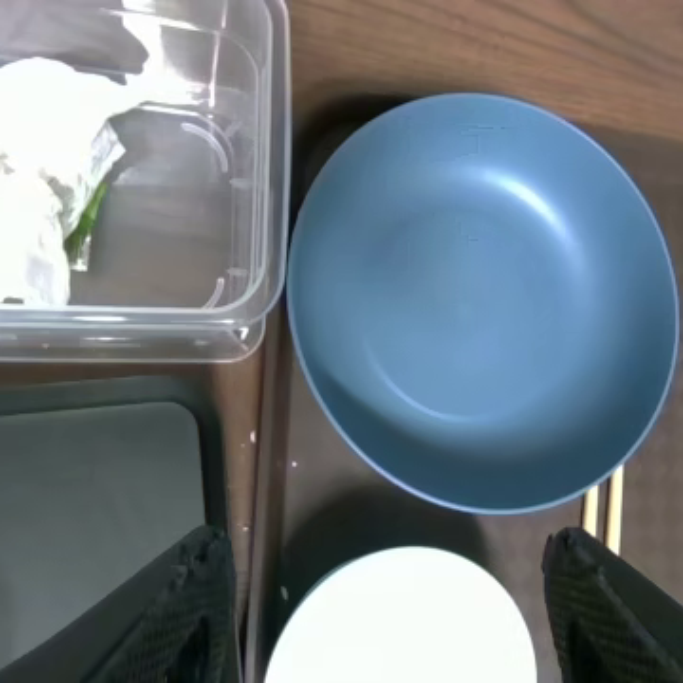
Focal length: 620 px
Prompt: How far off are the gripper fingertips from the blue bowl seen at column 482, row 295? Round it.
Response: Roughly 26cm

